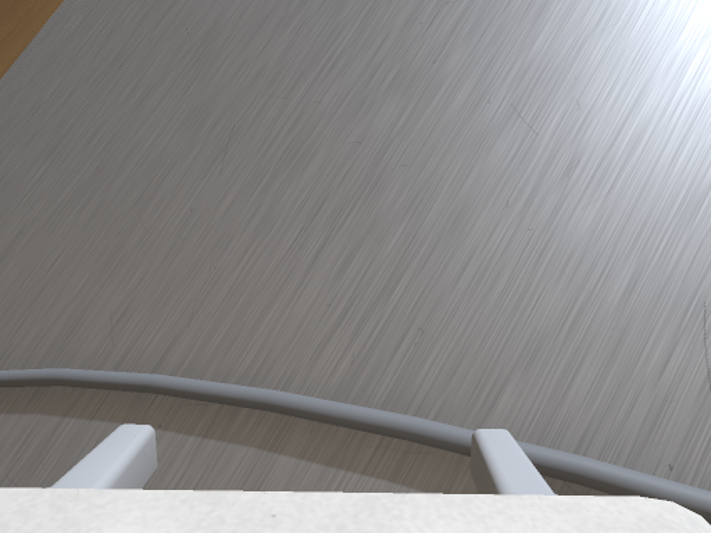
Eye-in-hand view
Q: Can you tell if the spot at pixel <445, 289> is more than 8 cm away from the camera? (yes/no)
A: Yes
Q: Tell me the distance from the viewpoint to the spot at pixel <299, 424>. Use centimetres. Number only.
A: 14.5
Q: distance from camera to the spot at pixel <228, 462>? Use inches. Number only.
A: 5.8
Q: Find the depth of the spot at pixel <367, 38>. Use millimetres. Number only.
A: 195
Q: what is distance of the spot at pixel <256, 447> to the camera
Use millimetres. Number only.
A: 146
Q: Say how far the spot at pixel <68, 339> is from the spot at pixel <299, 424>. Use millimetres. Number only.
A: 106
